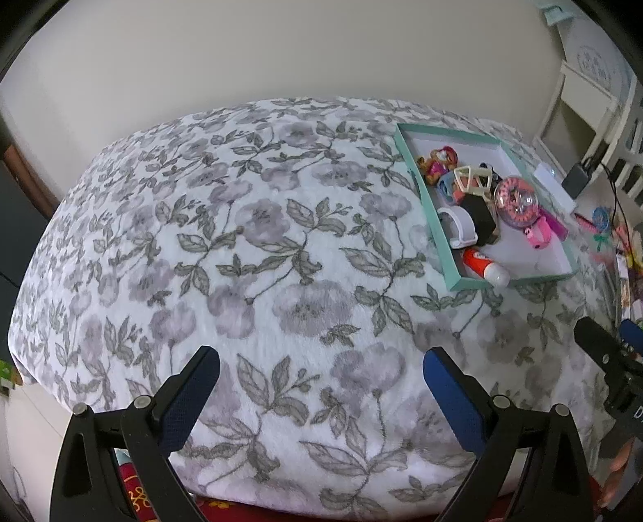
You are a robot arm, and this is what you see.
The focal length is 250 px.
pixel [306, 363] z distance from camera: 21.5 cm
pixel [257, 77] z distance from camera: 47.1 cm
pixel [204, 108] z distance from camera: 52.7 cm
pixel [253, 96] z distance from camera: 51.2 cm
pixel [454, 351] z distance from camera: 21.1 cm
